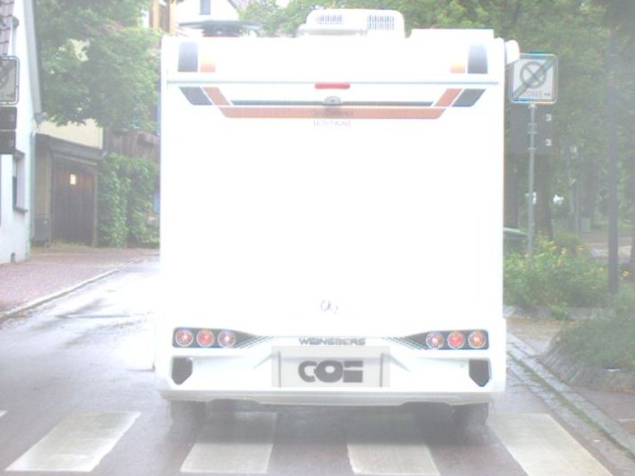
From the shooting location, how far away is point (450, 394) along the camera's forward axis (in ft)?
62.0

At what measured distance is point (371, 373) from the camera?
1889 centimetres

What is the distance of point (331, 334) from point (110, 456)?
1579 millimetres

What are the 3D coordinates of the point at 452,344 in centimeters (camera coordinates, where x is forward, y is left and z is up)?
(1879, -84, -65)

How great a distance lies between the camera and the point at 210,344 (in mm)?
18859

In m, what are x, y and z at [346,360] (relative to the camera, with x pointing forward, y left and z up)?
(18.94, -0.18, -0.76)

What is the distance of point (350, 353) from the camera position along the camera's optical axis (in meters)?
18.9

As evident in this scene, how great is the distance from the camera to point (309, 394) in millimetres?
18891

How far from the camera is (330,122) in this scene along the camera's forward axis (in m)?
19.0

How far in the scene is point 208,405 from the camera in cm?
1900

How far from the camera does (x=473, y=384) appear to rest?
1891 cm

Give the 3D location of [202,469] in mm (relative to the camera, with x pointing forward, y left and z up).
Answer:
(18809, 712, -1425)

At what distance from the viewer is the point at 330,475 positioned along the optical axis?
1892 centimetres

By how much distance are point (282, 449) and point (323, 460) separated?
10.6 inches
